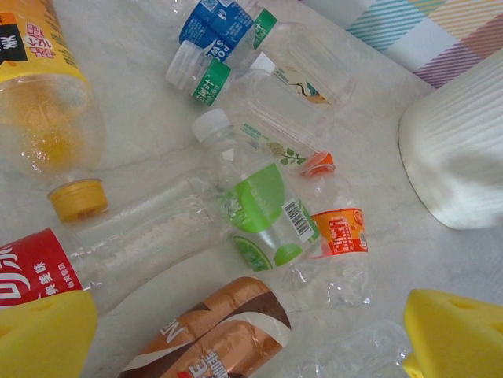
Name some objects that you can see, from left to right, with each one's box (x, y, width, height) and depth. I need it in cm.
clear plastic bottle: [0, 169, 232, 146], 17.5 cm
clear plastic bottle: [0, 0, 108, 222], 18.3 cm
clear bottle red label: [0, 228, 83, 81], 15.3 cm
clear bottle orange label: [0, 0, 86, 83], 18.3 cm
clear plastic bottle: [134, 0, 125, 73], 27.3 cm
clear plastic bottle: [166, 41, 166, 131], 27.3 cm
clear bottle blue label: [179, 14, 54, 48], 27.5 cm
clear plastic bottle: [192, 109, 127, 179], 23.9 cm
clear bottle green label: [193, 59, 38, 47], 26.6 cm
clear bottle green label: [221, 163, 99, 109], 23.9 cm
clear plastic bottle: [244, 0, 111, 110], 33.4 cm
clear bottle green label: [254, 9, 23, 40], 32.0 cm
clear plastic bottle: [288, 321, 122, 57], 32.5 cm
clear plastic bottle: [292, 154, 79, 153], 26.8 cm
plaid cloth: [303, 0, 200, 87], 50.9 cm
clear bottle orange label: [312, 208, 56, 50], 28.0 cm
white ribbed pot: [398, 49, 105, 180], 39.2 cm

